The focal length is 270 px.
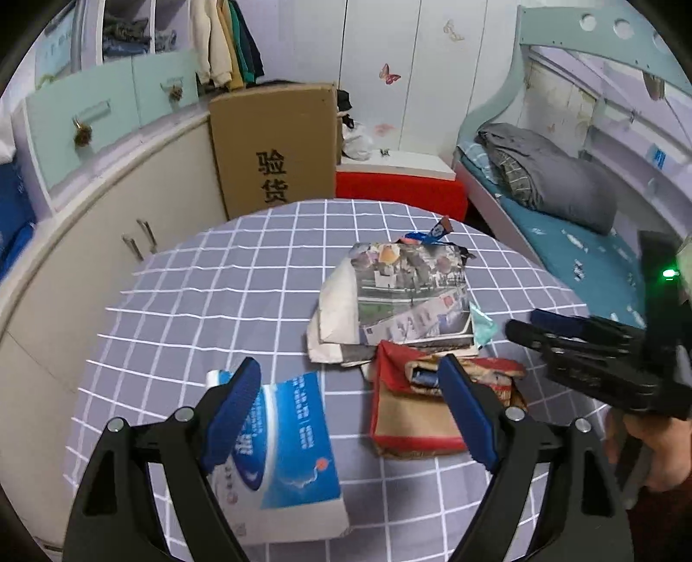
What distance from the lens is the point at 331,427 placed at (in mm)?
166

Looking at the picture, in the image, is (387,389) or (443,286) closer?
(387,389)

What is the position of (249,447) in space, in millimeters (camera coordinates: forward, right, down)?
(137, -62, 99)

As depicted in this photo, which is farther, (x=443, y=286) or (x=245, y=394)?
(x=443, y=286)

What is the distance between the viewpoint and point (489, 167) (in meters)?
1.229

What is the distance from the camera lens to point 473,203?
1.338m

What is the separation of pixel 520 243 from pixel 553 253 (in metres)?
0.164

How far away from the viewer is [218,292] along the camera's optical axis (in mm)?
241

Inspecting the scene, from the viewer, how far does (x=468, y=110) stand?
4.100ft

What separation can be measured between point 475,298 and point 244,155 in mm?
907

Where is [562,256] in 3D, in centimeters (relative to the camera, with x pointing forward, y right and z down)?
(80.8, 86.1, -13.0)

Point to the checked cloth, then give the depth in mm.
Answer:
[181, 302], 230 mm

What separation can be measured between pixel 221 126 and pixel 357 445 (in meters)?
0.986

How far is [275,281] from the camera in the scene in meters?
0.256

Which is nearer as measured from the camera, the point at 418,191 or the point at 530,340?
the point at 530,340

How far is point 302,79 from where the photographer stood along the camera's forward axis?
3.690ft

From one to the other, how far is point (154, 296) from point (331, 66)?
4.929ft

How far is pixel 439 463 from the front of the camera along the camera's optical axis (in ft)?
0.483
